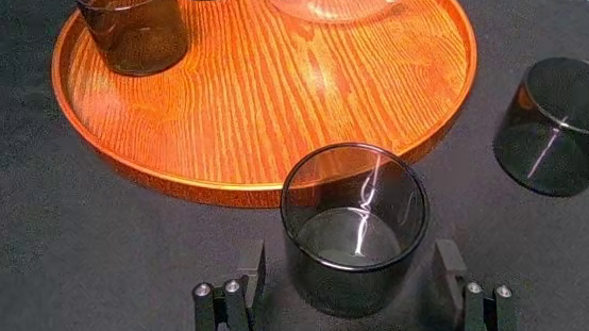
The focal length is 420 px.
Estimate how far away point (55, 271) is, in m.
0.216
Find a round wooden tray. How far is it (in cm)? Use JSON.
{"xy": [258, 98], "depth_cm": 30.4}
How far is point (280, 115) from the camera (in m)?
0.293
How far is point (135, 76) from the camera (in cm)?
31.3
